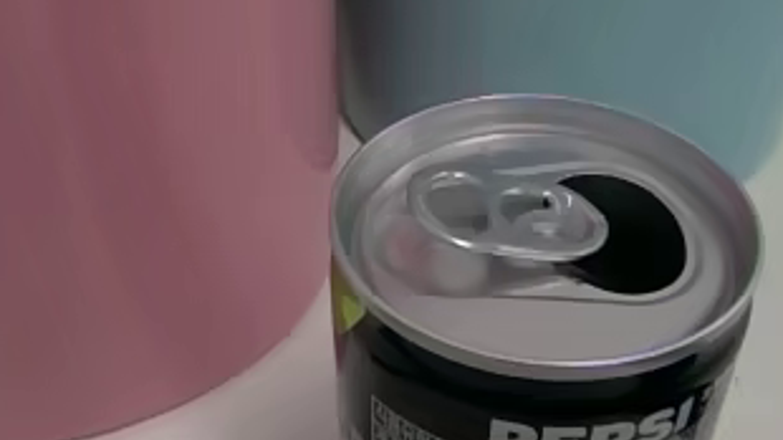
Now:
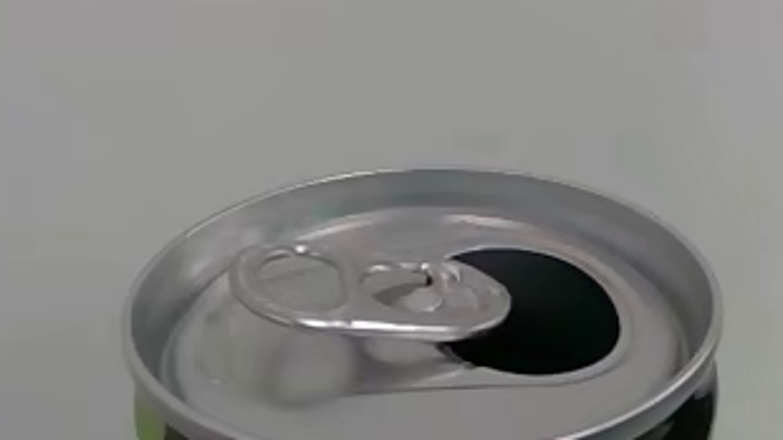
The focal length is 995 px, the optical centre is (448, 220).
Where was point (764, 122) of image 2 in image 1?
out of view
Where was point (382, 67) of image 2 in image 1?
out of view
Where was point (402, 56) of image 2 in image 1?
out of view
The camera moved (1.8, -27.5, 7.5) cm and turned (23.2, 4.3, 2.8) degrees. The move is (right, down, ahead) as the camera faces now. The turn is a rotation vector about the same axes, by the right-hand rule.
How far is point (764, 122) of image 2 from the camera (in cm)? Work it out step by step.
Same point in image 1: out of view, so can't triangulate
Depth by eye ~ 33.9 cm
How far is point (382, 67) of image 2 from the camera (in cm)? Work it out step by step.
Same point in image 1: out of view, so can't triangulate
Depth by eye ~ 25.3 cm
